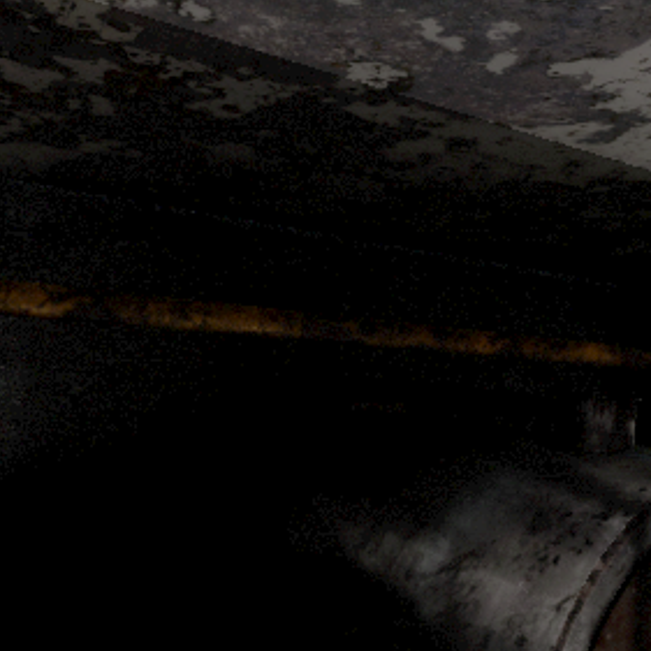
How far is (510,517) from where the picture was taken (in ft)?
18.3

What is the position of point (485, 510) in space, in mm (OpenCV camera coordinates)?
(1301, 1428, 5853)

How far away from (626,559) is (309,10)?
448 cm

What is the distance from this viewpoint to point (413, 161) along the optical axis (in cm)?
944

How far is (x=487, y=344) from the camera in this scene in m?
3.74

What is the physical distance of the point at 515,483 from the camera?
595 cm

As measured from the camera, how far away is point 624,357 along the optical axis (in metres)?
4.15

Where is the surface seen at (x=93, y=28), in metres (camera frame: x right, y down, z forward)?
(-1.88, -2.53, 6.48)

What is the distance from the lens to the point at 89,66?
745 cm

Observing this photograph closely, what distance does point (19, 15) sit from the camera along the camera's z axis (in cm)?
642

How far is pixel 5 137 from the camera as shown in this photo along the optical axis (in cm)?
1095

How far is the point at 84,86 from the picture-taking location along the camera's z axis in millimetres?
8143

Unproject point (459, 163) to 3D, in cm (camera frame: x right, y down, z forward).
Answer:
(178, -211, 926)
